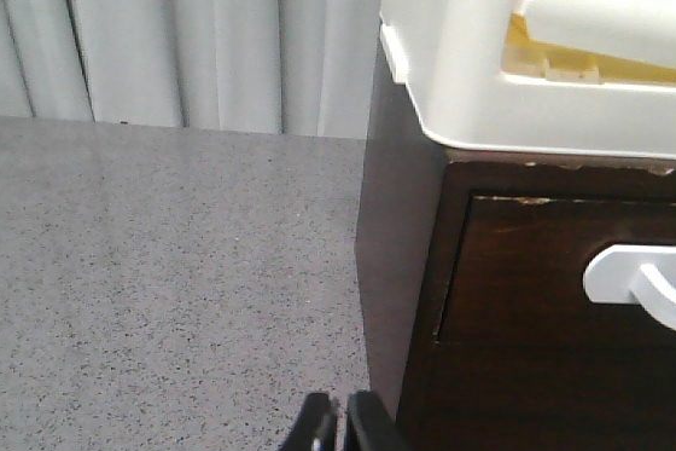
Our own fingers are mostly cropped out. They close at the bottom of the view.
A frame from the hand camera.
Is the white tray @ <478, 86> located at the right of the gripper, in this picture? yes
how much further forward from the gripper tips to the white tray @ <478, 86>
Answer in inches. about 5.1 inches
